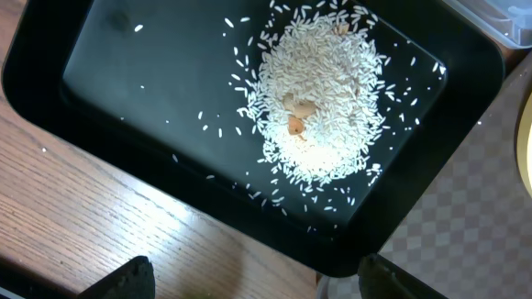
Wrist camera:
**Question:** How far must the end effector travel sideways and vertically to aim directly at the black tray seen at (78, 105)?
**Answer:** Jog 129 millimetres left and 16 millimetres up.

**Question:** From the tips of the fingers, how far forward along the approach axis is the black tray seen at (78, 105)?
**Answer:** Looks like 144 millimetres.

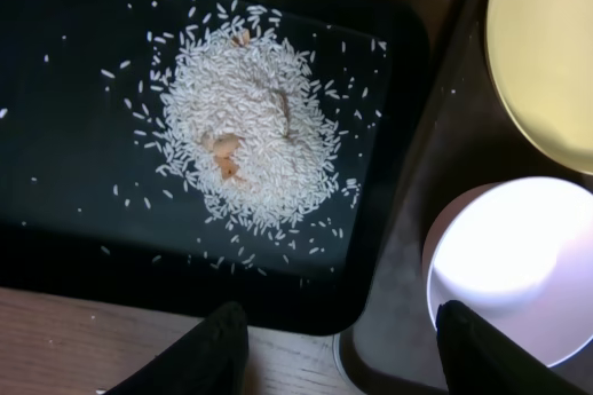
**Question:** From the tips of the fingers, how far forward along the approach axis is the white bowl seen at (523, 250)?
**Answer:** Looks like 141 millimetres.

